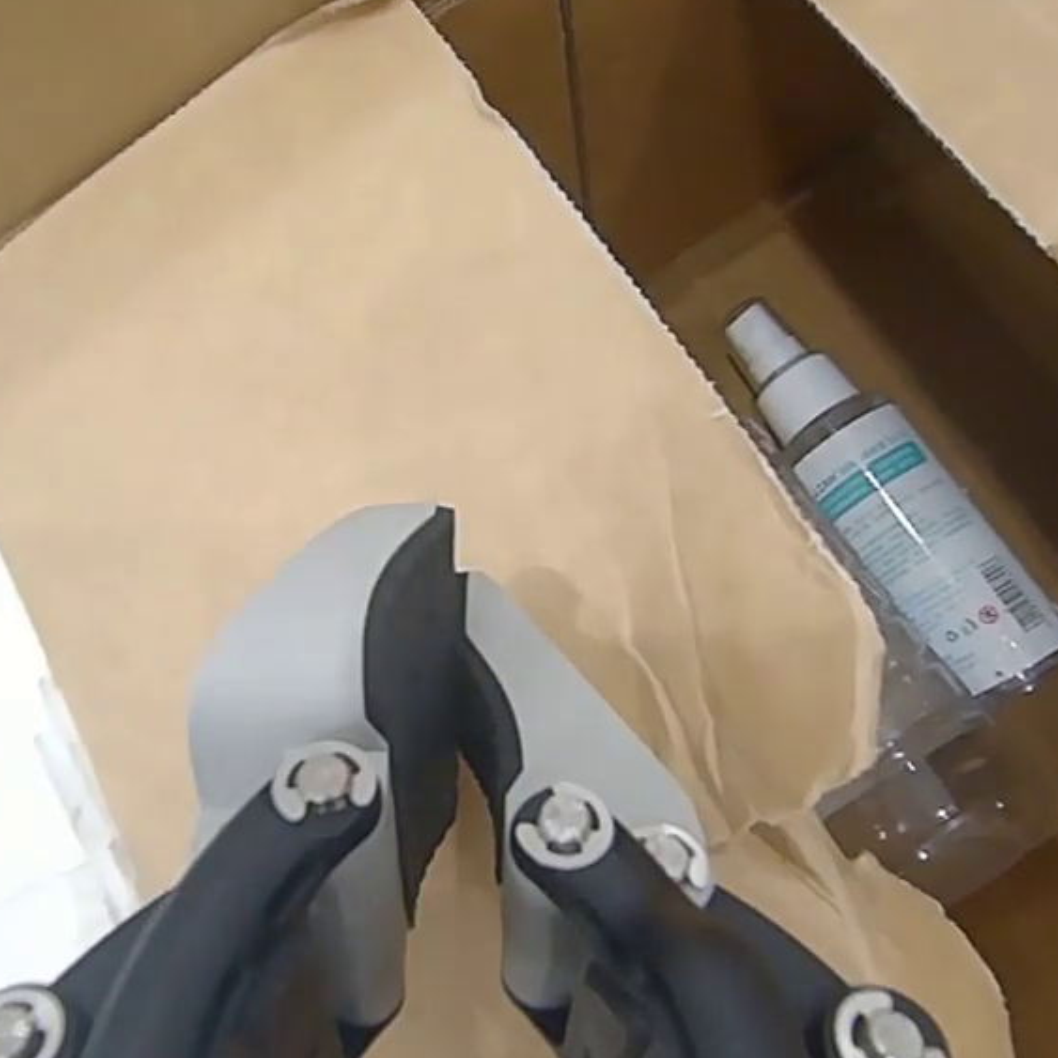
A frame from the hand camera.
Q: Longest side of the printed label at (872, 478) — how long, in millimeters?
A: 84 millimeters
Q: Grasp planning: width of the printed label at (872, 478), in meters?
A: 0.036 meters
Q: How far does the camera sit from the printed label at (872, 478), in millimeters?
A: 258 millimeters
